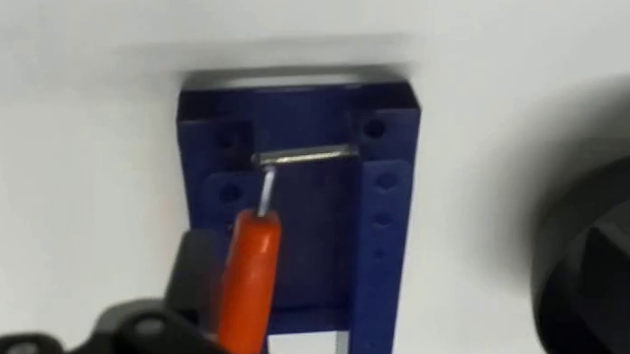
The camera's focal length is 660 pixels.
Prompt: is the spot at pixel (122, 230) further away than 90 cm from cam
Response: no

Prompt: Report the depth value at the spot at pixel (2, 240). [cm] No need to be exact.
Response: The depth is 36 cm.

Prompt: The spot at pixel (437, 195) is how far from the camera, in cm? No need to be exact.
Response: The depth is 37 cm.

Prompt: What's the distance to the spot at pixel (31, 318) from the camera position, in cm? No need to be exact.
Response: Maybe 39 cm.

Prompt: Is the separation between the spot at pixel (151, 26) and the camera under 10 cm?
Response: no

